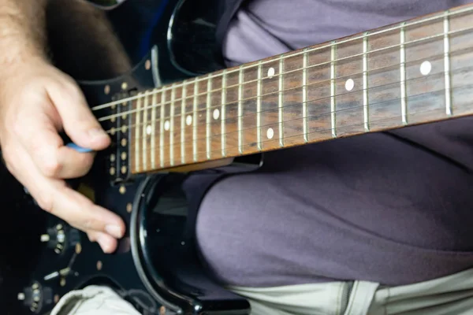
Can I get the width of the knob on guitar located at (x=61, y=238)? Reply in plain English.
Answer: My estimate is 0.027 m.
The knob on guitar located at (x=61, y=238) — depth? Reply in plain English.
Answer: About 0.509 m from the camera.
